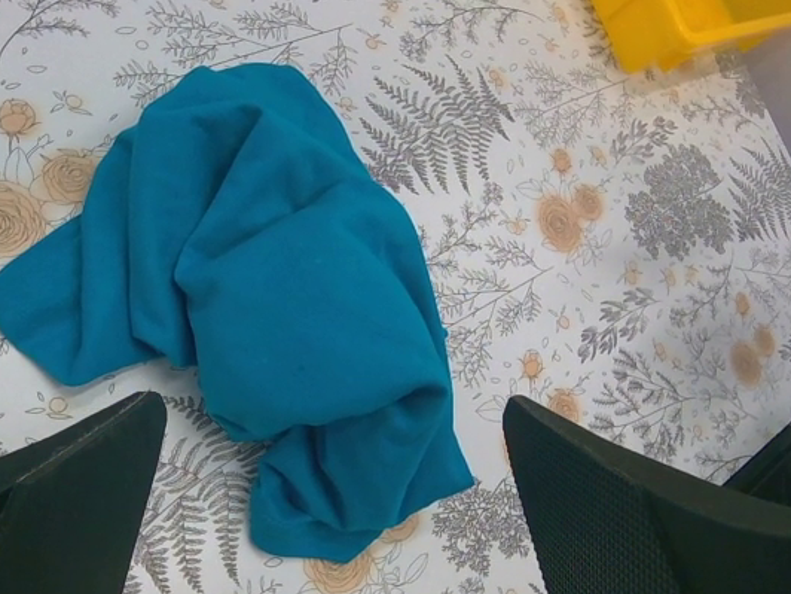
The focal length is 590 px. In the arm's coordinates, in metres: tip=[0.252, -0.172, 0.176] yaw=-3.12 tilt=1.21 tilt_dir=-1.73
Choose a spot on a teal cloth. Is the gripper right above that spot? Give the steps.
Teal cloth: at (235, 247)
Where the gripper would land: (191, 455)
Offset right in the image ≈ 0.000 m
Offset up in the image ≈ 0.087 m
Image right, in the arm's axes = (cos(yaw), sin(yaw)) = (cos(-3.12), sin(-3.12)) = (-1.000, -0.022)
Image up, in the arm's axes = (-sin(yaw), cos(yaw)) = (0.022, -1.000)
Move = offset right × image right + offset up × image up = 0.000 × (-1.000, -0.022) + 0.087 × (0.022, -1.000) = (0.002, -0.087) m
New position = tip + move = (0.252, -0.172) + (0.002, -0.087) = (0.254, -0.259) m
Distance to move = √(0.002² + (-0.087)²) = 0.087 m
Lined up (within 0.02 m)? 0.087 ≥ 0.02, so no
